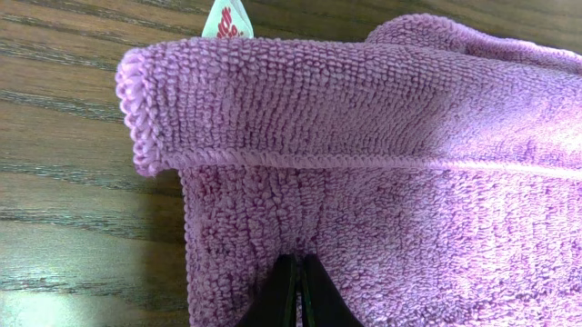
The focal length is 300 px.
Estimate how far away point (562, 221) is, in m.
0.127
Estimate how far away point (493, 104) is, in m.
0.097
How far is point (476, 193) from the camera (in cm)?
11.0
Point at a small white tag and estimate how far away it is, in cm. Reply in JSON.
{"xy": [227, 18], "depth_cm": 8.7}
